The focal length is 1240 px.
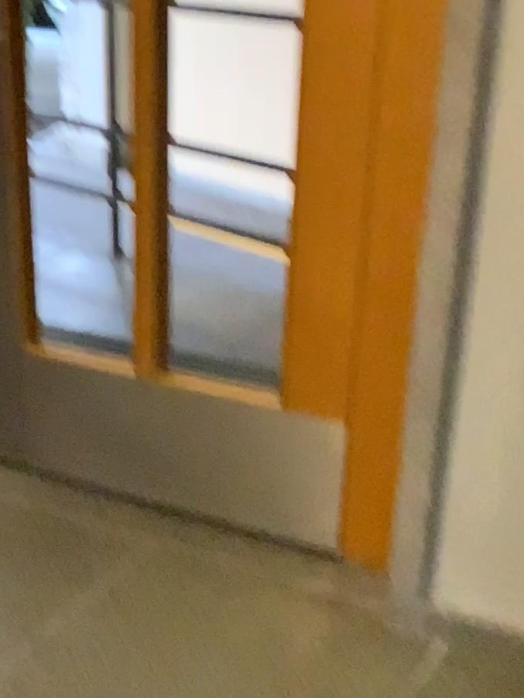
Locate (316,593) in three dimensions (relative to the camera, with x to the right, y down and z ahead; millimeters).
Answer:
(113, 498, 2505)

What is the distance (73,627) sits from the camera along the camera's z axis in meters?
2.34

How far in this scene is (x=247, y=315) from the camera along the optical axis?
4.11 metres

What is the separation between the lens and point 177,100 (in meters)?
4.12

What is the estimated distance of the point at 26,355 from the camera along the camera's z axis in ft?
9.62

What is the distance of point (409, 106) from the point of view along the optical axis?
232 centimetres

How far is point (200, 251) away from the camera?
424 cm

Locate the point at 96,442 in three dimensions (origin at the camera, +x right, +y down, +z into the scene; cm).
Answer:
(-39, 22, 290)

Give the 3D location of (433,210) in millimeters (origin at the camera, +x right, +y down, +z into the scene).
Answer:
(296, -238, 2230)

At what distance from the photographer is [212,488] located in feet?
9.14

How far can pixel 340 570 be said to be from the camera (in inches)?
103

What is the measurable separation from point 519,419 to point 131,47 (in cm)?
107

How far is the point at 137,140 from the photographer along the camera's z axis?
8.51 ft
